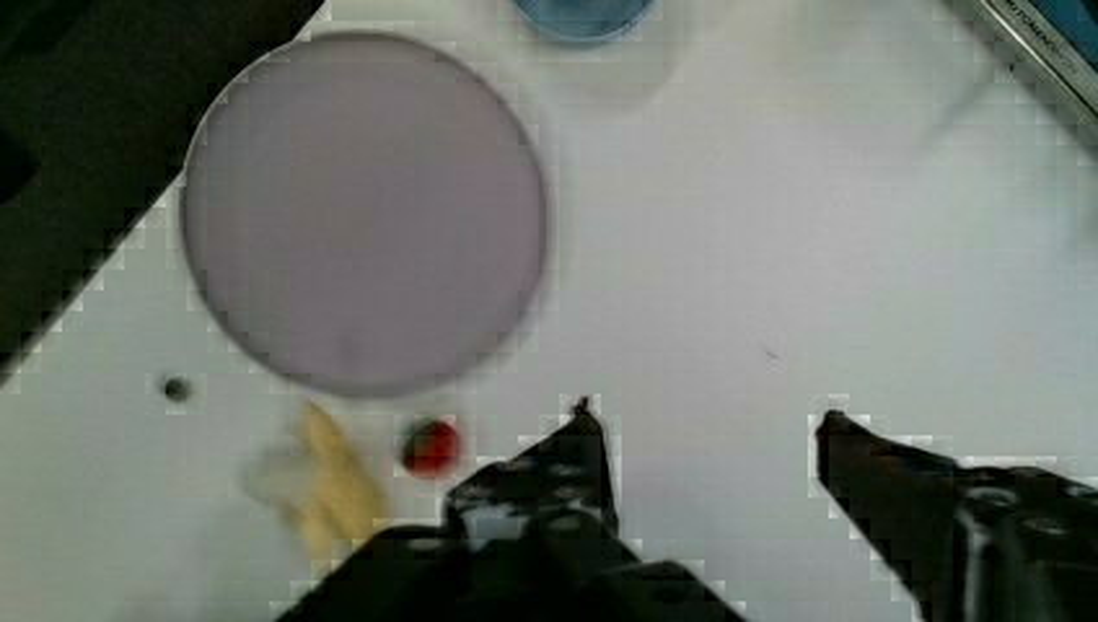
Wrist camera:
Give me the range from the camera to the purple plate located at (361, 216). Answer in millimetres. Answer in a sentence.
It's roughly 468 mm from the lens.
How wide must the gripper open to fit around the strawberry located at (431, 444) in millimetres? Tell me briefly.
37 mm wide.
In three-dimensional space, how far apart are the strawberry located at (431, 444) and the purple plate located at (361, 216) in millimetres? Tell me briefly.
157 mm or so.
